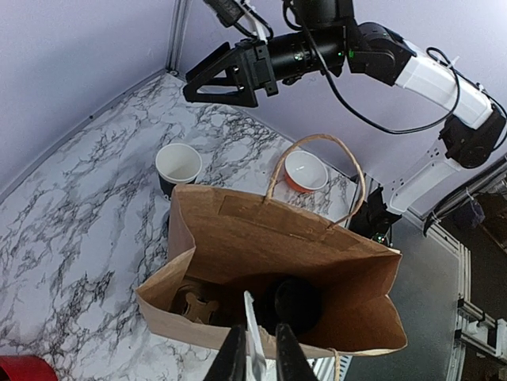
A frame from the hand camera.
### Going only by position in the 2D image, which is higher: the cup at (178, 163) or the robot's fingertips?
the cup at (178, 163)

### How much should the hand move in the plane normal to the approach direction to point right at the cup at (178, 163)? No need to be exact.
15 centimetres left, 6 centimetres down

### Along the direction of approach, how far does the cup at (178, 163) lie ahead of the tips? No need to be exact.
40 centimetres

